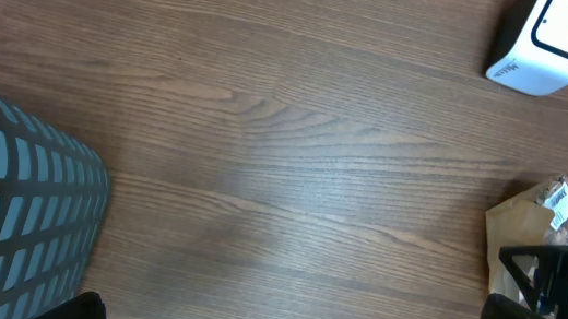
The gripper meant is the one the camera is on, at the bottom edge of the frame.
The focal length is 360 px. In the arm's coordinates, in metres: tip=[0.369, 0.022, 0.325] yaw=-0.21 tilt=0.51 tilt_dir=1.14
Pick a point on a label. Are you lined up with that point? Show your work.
Label: at (559, 202)
Going straight down, the gripper lands at: (253, 226)
Gap right in the picture ≈ 0.331 m
Gap up in the picture ≈ 0.032 m
Picture right, in the arm's axes = (cos(yaw), sin(yaw)) = (cos(-0.21), sin(-0.21)) = (0.978, -0.208)
Picture up, in the arm's axes = (-sin(yaw), cos(yaw)) = (0.208, 0.978)
Move = gap right × picture right + gap up × picture up = 0.331 × (0.978, -0.208) + 0.032 × (0.208, 0.978) = (0.330, -0.038) m
New position = tip + move = (0.369, 0.022) + (0.330, -0.038) = (0.699, -0.016) m
Length of the move = √(0.330² + (-0.038)²) = 0.332 m
Lined up (within 0.02 m)? 0.332 ≥ 0.02, so no
